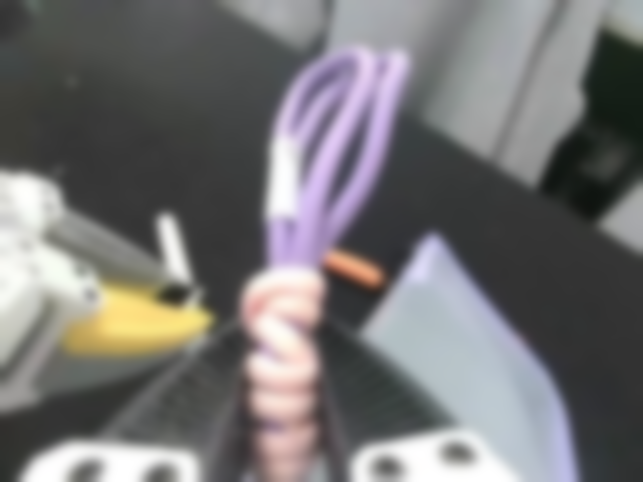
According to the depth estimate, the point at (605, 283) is thirty-six centimetres from the camera.
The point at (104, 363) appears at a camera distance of thirteen centimetres.
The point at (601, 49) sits one hundred thirty-one centimetres from the camera.
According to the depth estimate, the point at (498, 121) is fifty-eight centimetres from the camera.
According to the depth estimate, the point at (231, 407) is nine centimetres from the camera.
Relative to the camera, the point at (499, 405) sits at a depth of twenty-six centimetres.
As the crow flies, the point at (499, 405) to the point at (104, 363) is twenty-two centimetres.
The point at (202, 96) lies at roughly forty centimetres from the camera.
